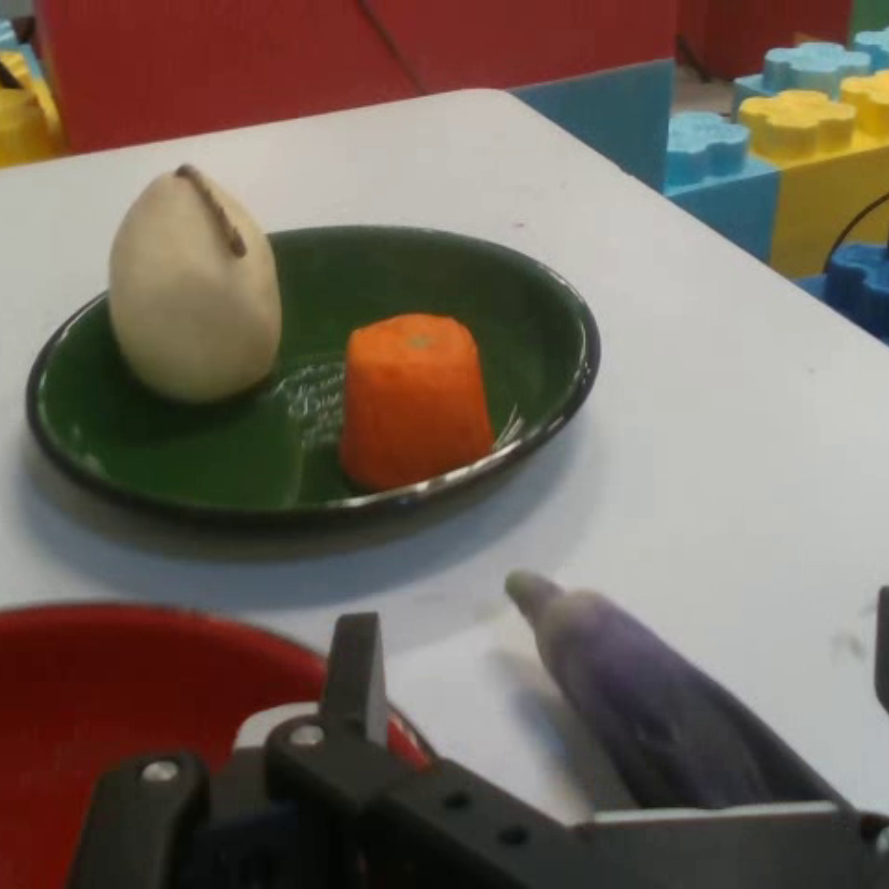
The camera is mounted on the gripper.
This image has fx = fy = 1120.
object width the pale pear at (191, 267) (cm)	6.4
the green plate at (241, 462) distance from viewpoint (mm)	435
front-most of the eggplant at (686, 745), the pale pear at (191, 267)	eggplant
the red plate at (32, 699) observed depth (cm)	31.4
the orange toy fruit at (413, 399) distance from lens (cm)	38.7
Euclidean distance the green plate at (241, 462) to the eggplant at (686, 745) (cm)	21.9
